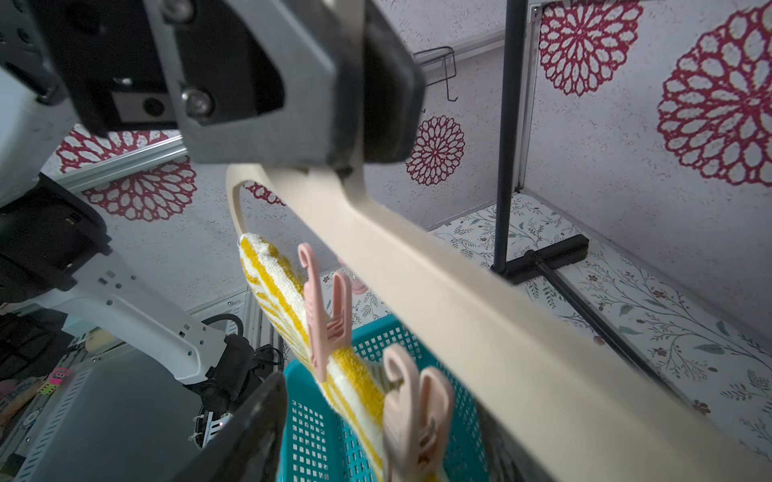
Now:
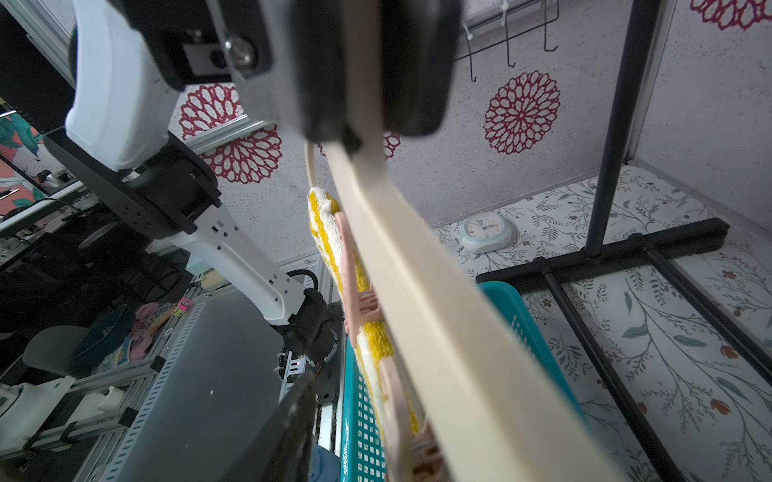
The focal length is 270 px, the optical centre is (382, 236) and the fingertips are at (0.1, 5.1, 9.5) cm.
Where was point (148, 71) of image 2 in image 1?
[26, 120]
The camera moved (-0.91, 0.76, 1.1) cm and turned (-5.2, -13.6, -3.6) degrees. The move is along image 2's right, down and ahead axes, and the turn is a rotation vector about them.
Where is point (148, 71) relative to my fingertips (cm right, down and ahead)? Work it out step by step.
Same point in image 1: (26, 120)
Lens distortion: small, but non-square pixels can throw off triangulation
Depth by eye ≈ 20.5 cm
Right of the camera ≈ -17.9 cm
Down from the camera ≈ -11.7 cm
From the fingertips = (right, down, depth) − fingertips = (-17.9, -11.7, 20.5) − (0.1, 5.1, 9.5) = (-18.0, -16.8, 11.0) cm
Is that point where the fingertips would close? no
